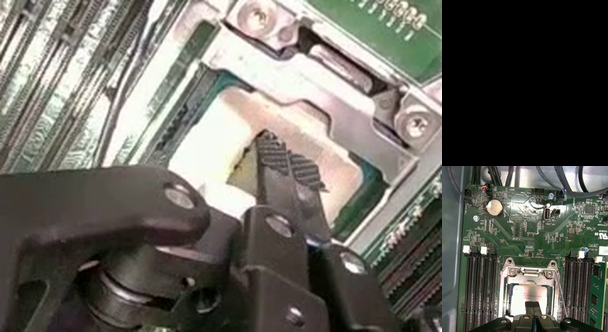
The spot at (248, 320) appears at a camera distance of 9 cm.
The camera depth at the spot at (384, 320) is 11 cm.
The camera is separated from the spot at (422, 11) by 16 cm.
The range from the camera to the spot at (382, 180) is 17 cm.
Measured from the camera, the closer of the spot at (97, 53) and the spot at (403, 290) is the spot at (97, 53).
The spot at (51, 12) is at a depth of 16 cm.
